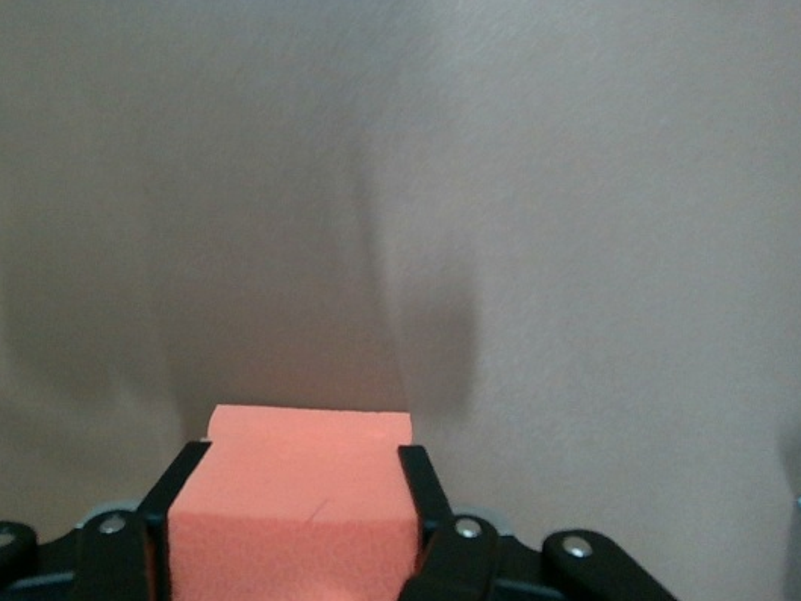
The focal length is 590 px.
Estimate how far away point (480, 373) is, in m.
0.178
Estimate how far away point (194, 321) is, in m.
0.180
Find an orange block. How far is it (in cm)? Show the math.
Position in the image: (296, 523)
Edge pixels: (168, 516), (415, 516)
Apparent span = 415 - 168 = 247 px
Physical span: about 5.1 cm
Depth = focal length * physical span / apparent span = 590 * 5.1 / 247 = 12.2 cm
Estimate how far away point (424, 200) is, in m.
0.173
